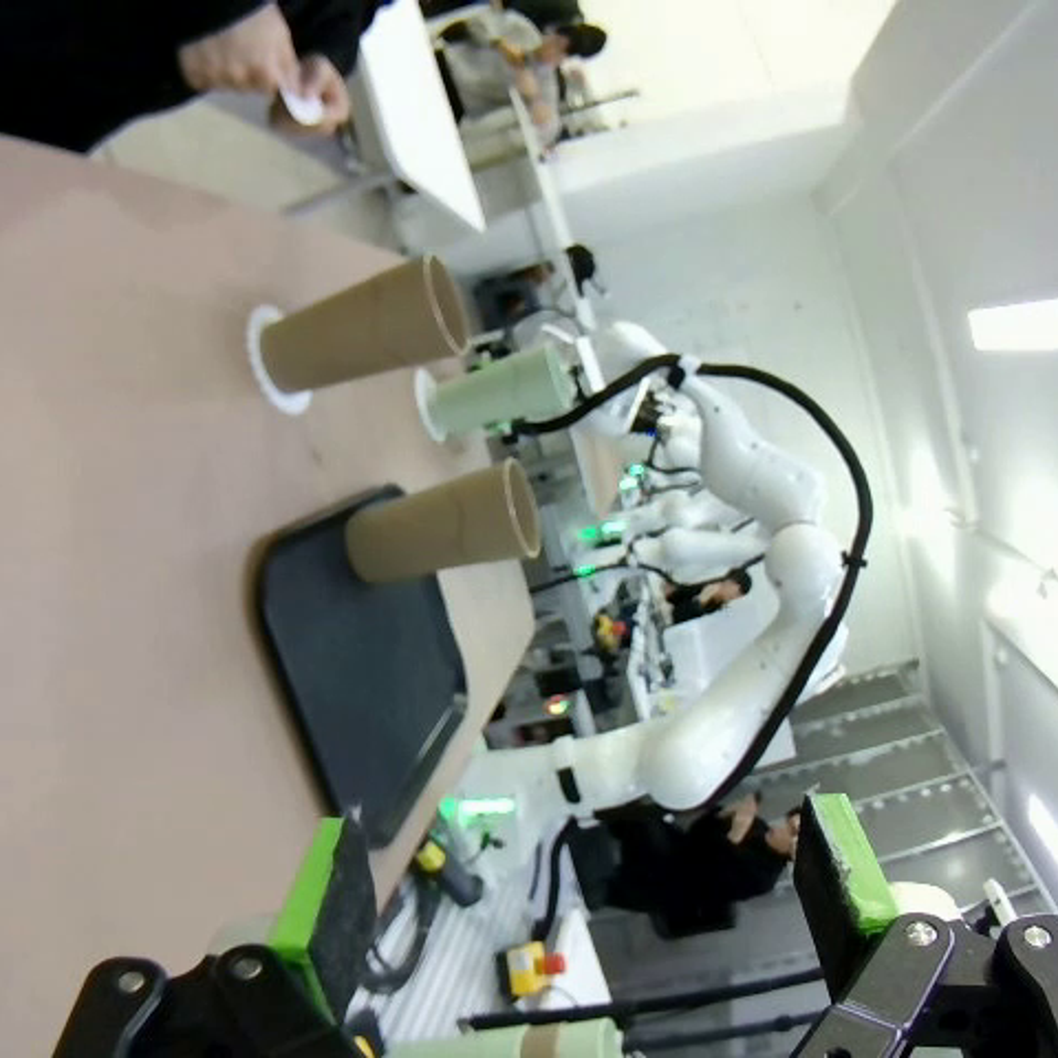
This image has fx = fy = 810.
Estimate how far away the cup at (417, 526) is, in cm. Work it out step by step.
Physical span ≈ 17.2 cm
Edges: (347, 539), (536, 505)
Apparent span = √((536 − 347)² + (539 − 505)²) = 192 px
Distance = focal length × physical span / apparent span = 810 × 17.2 / 192 = 72.6 cm
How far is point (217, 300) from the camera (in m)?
0.581
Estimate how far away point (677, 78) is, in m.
3.863
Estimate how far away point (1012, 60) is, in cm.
203.6
